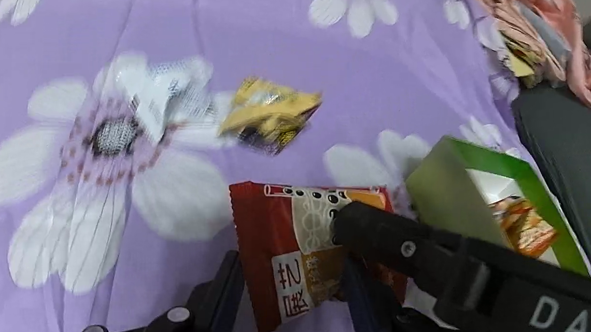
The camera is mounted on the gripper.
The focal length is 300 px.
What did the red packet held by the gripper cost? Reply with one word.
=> Unknown
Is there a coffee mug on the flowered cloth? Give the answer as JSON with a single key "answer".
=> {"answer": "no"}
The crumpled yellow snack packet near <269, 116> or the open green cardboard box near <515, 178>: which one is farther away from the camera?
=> open green cardboard box
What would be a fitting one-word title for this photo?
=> Packets
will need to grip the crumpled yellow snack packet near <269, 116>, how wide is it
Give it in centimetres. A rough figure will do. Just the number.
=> 7
